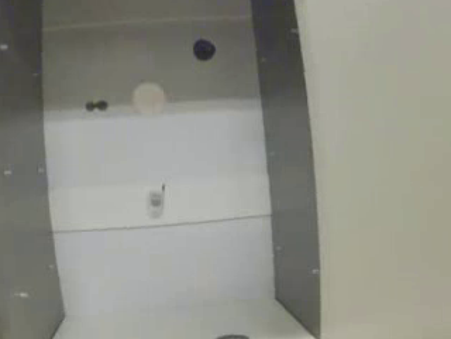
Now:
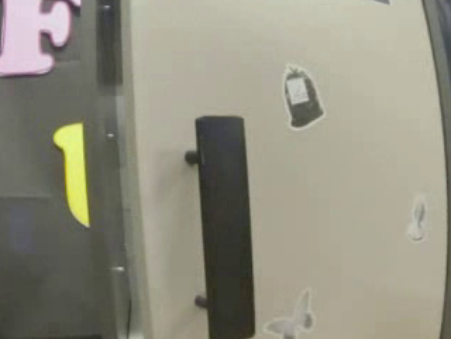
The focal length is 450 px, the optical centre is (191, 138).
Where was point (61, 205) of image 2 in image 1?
hidden
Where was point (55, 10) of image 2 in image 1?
hidden
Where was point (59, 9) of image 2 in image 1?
hidden
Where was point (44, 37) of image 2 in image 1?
hidden
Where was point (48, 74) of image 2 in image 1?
hidden
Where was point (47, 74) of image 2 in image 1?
hidden
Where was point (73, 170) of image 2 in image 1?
hidden
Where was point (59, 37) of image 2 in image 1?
hidden
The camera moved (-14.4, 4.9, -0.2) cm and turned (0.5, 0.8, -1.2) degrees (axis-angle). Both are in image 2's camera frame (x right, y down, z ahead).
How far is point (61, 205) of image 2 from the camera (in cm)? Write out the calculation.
Match in image 1: hidden, so can't triangulate
Estimated depth ≈ 107.6 cm
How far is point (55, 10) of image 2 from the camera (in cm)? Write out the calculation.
Match in image 1: hidden, so can't triangulate
Estimated depth ≈ 120.5 cm
